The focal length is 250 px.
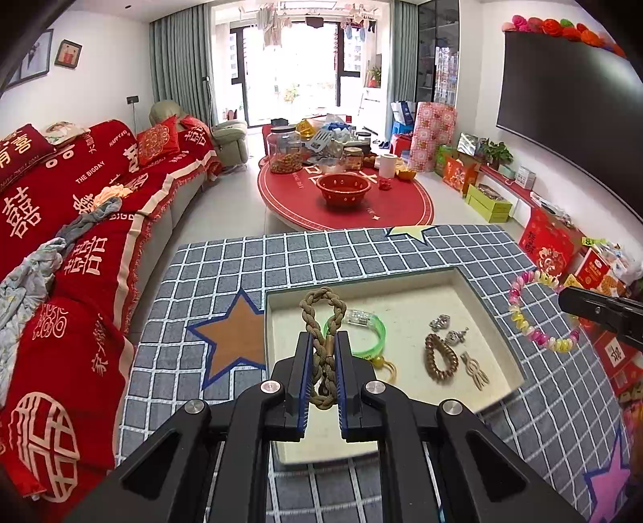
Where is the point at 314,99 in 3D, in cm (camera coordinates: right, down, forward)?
(-18.9, -321.4, 372.9)

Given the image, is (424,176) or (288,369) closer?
(288,369)

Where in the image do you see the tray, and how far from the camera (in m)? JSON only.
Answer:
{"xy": [408, 315], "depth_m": 0.326}

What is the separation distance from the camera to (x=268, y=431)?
65mm

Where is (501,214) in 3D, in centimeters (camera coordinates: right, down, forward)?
(142.1, -48.8, 158.2)

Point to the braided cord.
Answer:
[323,322]

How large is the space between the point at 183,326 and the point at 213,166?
2.092 m

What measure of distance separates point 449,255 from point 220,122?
345.6 centimetres

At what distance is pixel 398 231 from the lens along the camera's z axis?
48.5 centimetres

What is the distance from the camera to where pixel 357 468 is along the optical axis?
0.617 ft

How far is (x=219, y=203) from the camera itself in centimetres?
180.2

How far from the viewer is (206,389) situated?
9.74 inches

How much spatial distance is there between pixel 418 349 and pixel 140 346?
15.18 inches

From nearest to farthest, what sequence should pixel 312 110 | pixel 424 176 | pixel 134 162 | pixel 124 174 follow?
pixel 124 174 → pixel 134 162 → pixel 424 176 → pixel 312 110

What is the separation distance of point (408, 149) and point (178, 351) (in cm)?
280.4

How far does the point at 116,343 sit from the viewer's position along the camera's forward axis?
60.2cm

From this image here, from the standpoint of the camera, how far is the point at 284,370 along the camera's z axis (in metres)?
0.092

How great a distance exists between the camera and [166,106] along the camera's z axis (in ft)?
5.439

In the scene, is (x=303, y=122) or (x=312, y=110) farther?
(x=312, y=110)
